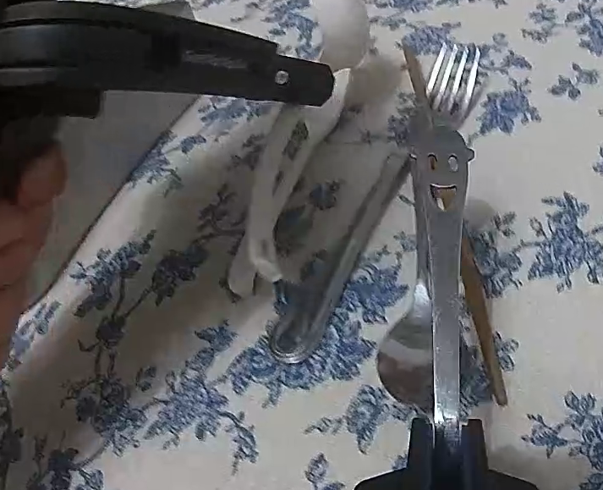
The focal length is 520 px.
The spot at (8, 431) — depth (centimetres)?
21 cm
camera to the spot at (163, 30) distance pls
Give it in centimetres.
12 cm
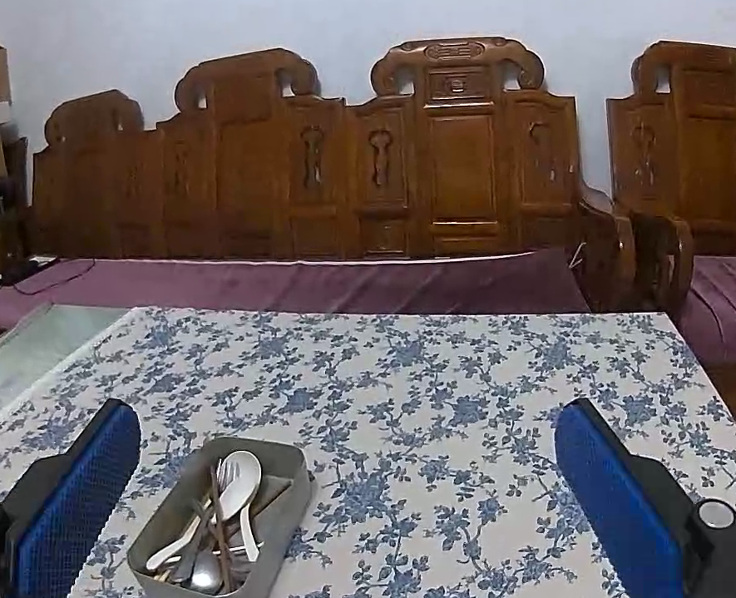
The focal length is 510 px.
The spot at (7, 412) — depth (centimetres)?
68 cm
camera to the spot at (229, 260) distance pls
Give it in centimetres.
168 cm
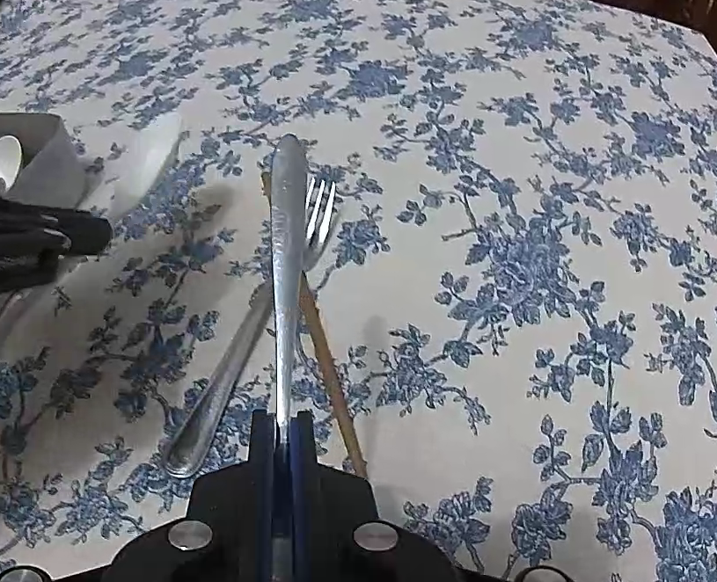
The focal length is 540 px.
The spot at (109, 89) — depth (centimetres)?
43 cm
camera to the spot at (150, 296) distance pls
Give it in centimetres.
28 cm
